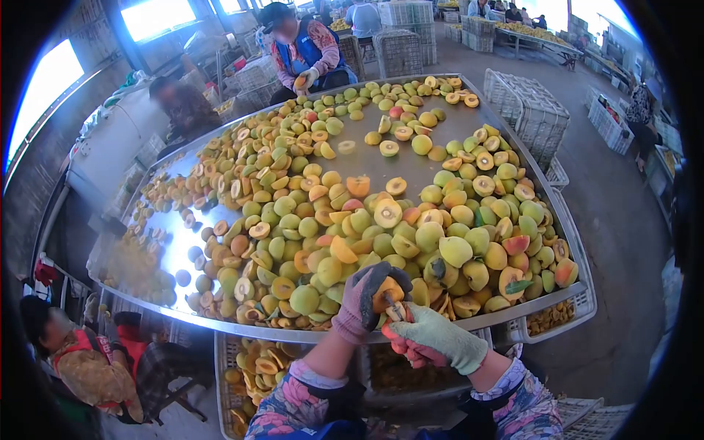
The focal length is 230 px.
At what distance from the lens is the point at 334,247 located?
44.3 centimetres

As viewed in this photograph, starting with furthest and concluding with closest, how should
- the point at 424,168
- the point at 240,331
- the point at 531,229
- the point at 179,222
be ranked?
the point at 179,222, the point at 424,168, the point at 240,331, the point at 531,229

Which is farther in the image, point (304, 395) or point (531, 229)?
point (531, 229)

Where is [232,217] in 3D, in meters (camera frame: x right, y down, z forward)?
(-0.420, -0.001, 0.748)

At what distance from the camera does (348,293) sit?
0.32 metres

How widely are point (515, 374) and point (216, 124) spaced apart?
81.15 inches

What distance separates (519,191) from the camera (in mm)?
466

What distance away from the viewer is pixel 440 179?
1.854 feet

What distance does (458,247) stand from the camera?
364 mm

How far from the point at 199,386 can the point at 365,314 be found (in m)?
1.21

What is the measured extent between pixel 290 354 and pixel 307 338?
0.19m

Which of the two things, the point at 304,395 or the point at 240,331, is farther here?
the point at 240,331

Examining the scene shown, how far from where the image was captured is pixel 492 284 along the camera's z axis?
38.7 cm

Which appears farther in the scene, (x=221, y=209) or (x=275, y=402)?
(x=221, y=209)

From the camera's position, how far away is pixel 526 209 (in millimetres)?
411

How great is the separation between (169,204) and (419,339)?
1304 mm

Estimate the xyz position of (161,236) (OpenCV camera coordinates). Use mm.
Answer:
(-902, 89, 818)

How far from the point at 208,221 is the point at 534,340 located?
1.16 meters

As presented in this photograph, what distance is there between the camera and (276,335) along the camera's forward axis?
16.02 inches

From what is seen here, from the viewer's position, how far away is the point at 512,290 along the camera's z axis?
1.088 ft

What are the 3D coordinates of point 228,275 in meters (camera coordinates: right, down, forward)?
(-0.324, 0.157, 0.540)

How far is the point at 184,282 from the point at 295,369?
58.9 centimetres

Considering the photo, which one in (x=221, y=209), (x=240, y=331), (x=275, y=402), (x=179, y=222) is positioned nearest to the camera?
(x=275, y=402)
